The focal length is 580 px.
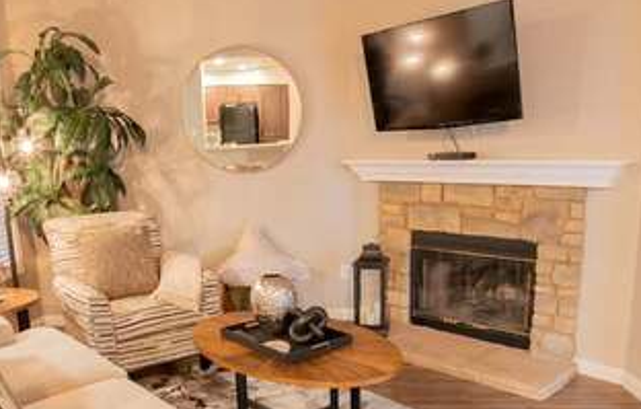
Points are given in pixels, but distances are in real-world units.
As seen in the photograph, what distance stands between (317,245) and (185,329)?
4.71ft

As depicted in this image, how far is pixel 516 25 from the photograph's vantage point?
11.8ft

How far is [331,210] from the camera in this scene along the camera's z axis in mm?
4496

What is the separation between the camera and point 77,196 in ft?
13.5

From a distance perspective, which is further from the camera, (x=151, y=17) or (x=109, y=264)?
(x=151, y=17)

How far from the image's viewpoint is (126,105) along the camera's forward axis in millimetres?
4393

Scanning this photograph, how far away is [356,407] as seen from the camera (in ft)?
7.82

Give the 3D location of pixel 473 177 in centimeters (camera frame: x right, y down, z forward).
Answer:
(95, -15, 372)

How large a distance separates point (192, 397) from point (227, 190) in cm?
177

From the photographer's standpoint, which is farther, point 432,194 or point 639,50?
point 432,194

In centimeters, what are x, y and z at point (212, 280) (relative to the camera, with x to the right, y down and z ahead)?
(-66, 47, 348)

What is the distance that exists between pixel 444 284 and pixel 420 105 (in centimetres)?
122

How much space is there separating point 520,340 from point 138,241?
2.50 metres

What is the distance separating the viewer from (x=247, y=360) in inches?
90.8

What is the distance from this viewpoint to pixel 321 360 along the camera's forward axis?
230 centimetres

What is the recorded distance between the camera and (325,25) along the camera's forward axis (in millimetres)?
4465

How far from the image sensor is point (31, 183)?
3.86 m

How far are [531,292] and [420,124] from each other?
49.8 inches

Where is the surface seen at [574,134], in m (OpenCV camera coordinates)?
(1.42, -0.37, 3.40)

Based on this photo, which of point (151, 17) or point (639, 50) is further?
point (151, 17)

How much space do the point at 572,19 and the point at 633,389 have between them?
205 cm
